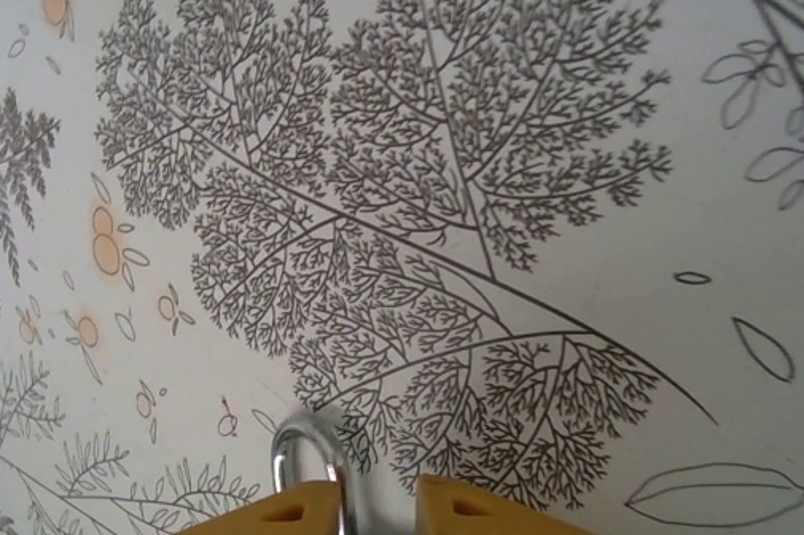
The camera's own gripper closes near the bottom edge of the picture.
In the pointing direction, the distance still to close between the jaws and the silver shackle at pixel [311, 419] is 27 millimeters.
